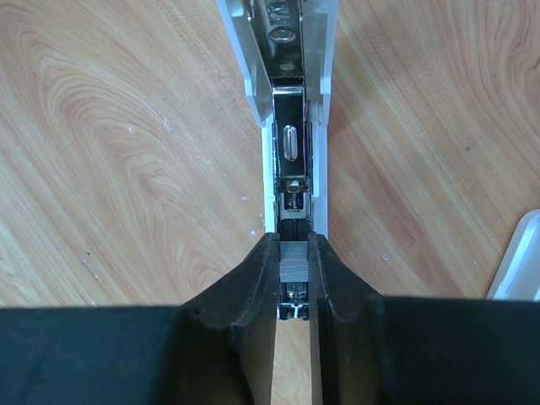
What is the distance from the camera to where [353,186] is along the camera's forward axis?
0.571 ft

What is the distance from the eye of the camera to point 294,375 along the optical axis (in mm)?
194

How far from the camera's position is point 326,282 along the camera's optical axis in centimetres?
9.2

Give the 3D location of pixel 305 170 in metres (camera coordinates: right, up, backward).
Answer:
(0.015, 0.013, -0.144)

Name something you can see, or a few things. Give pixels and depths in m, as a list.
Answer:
- open stapler (292, 143): 0.137 m
- staple strip (294, 263): 0.154 m

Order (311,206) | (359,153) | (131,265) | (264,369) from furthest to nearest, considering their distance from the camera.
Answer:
(131,265)
(359,153)
(311,206)
(264,369)

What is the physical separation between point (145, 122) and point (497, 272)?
0.615 feet

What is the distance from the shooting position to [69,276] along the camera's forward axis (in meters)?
0.20

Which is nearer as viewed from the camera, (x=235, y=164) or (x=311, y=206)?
(x=311, y=206)

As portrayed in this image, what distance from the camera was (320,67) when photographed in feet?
0.36

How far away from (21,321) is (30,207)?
0.623ft

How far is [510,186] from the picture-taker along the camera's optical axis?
0.17m

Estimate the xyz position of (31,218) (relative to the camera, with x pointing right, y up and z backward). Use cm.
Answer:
(-12.4, -0.8, -19.6)

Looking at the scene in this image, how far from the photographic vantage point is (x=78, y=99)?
18.3cm

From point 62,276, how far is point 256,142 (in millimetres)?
127

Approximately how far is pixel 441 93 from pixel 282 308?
122mm

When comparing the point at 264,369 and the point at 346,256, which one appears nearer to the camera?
the point at 264,369

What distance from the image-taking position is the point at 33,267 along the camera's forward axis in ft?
0.66
